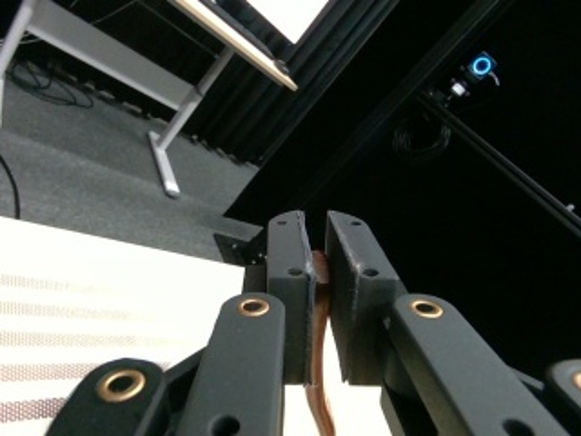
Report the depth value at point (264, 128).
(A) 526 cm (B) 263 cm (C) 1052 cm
B
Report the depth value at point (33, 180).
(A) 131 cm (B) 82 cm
A
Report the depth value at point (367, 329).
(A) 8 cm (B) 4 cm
A
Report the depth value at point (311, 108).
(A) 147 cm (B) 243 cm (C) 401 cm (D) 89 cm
A
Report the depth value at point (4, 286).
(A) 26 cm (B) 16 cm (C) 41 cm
A
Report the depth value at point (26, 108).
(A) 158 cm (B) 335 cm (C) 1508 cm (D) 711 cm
A
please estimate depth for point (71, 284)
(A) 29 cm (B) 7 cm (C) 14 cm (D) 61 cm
A
